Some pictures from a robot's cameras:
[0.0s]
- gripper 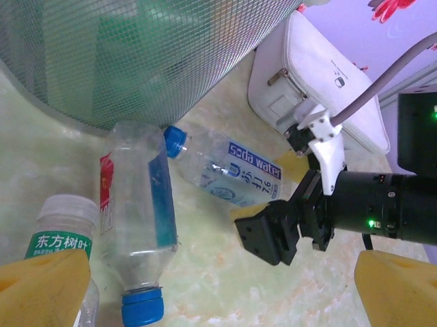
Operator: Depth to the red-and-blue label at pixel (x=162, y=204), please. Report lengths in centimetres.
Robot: 22.4
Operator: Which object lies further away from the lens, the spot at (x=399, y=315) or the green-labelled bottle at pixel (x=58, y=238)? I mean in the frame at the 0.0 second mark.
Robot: green-labelled bottle at pixel (x=58, y=238)
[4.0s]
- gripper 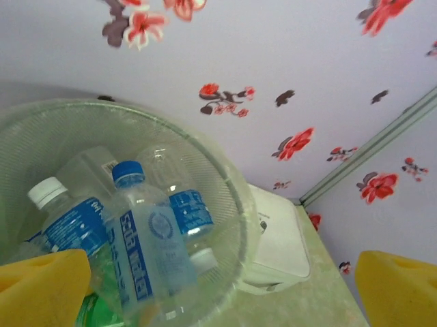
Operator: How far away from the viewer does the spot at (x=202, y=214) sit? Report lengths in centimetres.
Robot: 29.9
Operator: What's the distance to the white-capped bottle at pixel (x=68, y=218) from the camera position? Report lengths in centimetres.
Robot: 25.5
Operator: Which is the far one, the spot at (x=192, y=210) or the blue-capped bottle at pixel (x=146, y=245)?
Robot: spot at (x=192, y=210)
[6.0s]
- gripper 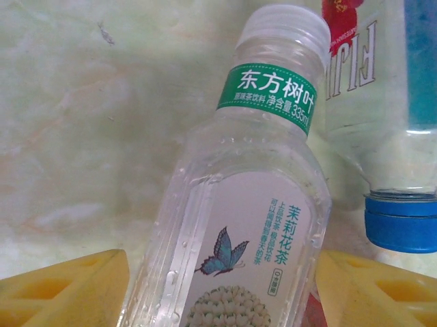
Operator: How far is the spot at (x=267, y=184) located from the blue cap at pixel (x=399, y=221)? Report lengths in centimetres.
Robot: 7.0
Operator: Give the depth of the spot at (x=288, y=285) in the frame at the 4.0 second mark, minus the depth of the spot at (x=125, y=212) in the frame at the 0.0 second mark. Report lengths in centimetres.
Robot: 37.2
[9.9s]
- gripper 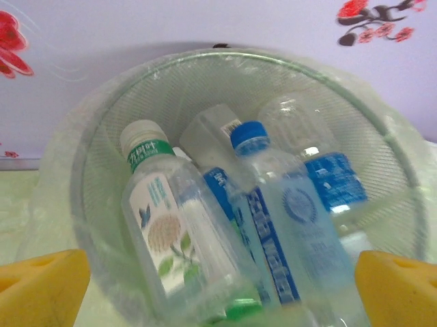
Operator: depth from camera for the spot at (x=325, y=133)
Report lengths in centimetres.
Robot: 24.3
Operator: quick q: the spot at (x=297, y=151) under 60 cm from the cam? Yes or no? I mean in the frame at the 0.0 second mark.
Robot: yes
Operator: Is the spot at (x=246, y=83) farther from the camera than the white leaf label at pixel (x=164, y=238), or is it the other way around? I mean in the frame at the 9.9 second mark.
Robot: spot at (x=246, y=83)
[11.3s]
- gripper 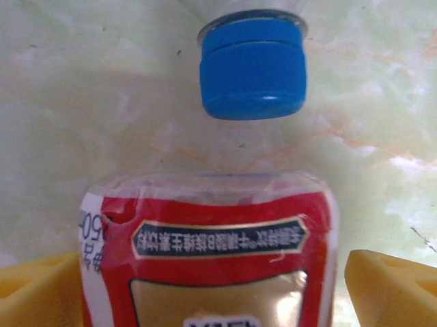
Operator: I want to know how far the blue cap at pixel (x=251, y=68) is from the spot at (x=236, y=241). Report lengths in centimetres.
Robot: 4.1
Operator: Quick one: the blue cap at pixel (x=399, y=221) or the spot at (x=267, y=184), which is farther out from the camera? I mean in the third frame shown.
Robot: blue cap at pixel (x=399, y=221)
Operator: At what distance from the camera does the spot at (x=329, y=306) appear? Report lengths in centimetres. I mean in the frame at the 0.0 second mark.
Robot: 35.5
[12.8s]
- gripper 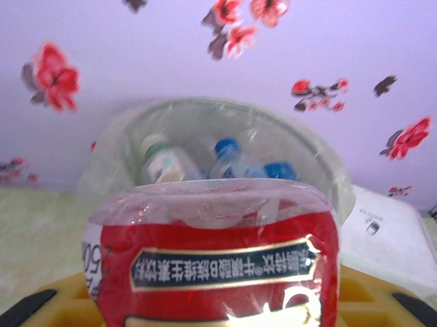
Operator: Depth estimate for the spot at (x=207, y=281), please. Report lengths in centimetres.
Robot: 5.2
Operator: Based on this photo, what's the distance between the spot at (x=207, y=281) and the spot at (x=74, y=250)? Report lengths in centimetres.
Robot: 51.3
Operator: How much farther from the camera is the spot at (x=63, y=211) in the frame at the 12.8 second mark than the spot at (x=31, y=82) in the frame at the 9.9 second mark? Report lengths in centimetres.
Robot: 17.6
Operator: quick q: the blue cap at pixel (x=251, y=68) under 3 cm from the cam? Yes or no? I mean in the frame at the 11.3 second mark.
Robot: no
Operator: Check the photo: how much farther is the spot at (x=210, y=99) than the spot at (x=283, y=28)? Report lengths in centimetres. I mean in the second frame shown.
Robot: 6.2
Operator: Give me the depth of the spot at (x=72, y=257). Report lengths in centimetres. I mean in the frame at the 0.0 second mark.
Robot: 8.4
